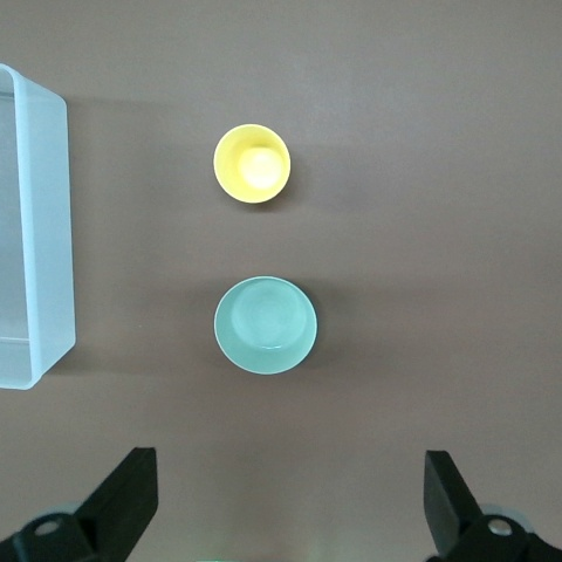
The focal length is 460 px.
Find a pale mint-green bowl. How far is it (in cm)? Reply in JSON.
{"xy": [265, 316], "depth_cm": 57.9}
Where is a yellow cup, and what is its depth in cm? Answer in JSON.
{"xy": [252, 157], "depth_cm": 53.1}
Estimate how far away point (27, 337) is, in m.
0.576
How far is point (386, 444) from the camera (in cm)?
62.6
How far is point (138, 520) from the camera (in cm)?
13.6
